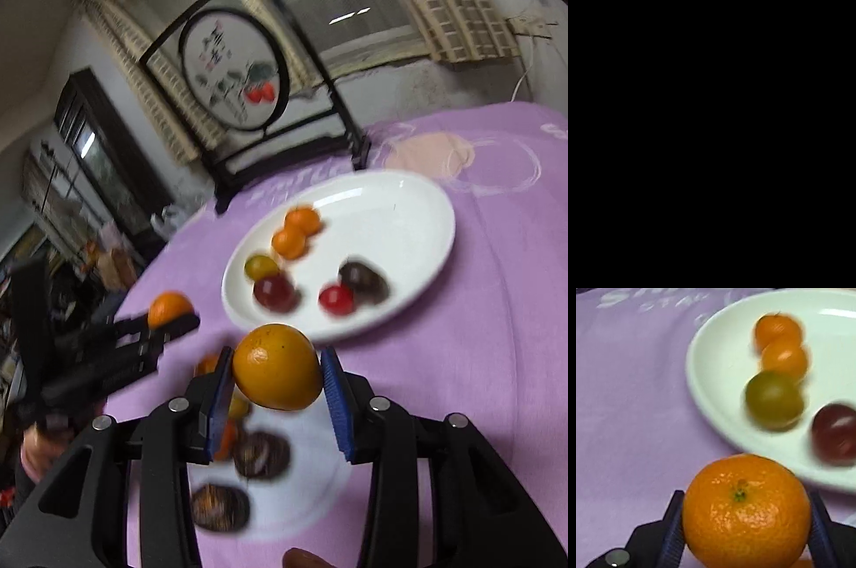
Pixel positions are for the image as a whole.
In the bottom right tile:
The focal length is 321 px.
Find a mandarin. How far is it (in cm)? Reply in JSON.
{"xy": [747, 516], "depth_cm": 9.3}
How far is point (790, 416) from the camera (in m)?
0.204
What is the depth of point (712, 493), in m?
0.098
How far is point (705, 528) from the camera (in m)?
0.094
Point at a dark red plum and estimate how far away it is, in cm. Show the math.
Position in the image: (840, 433)
Opposite edges: (840, 403), (840, 466)
Span in the image = 466 - 403 = 63 px
Real span ≈ 3.7 cm
Depth = focal length * real span / span in the image = 321 * 3.7 / 63 = 18.9 cm
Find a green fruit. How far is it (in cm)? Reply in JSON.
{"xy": [774, 401], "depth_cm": 20.0}
